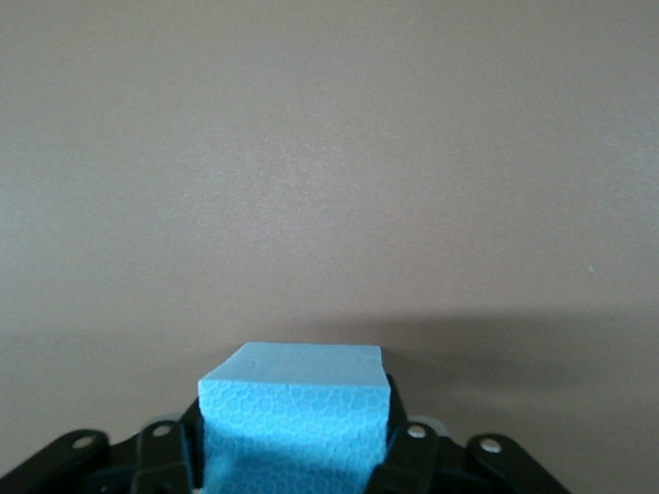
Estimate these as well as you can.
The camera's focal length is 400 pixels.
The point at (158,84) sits 8 inches from the camera.
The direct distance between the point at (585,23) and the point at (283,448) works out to 8 inches.
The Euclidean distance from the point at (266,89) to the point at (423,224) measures 4 inches.
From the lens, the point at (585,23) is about 7 inches away.
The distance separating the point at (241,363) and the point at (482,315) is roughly 4 inches.
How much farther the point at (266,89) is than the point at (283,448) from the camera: 3 inches.
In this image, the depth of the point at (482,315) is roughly 7 inches.
